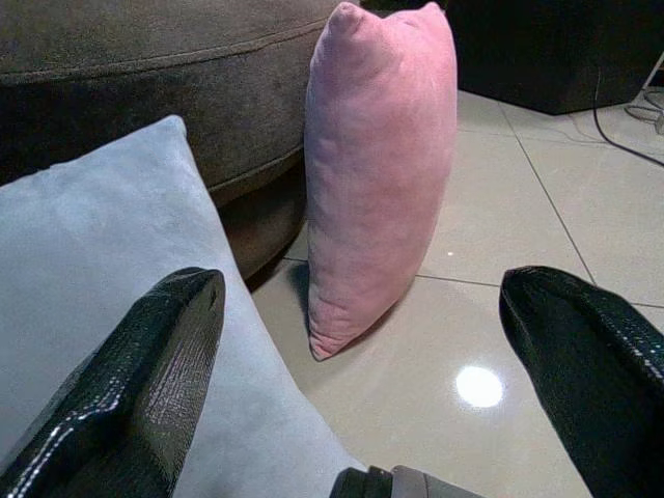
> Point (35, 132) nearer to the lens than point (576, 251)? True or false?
true
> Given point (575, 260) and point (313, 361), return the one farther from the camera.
point (575, 260)
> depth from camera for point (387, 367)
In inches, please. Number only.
21.4
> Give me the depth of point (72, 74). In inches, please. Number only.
10.8
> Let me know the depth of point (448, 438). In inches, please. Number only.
18.9
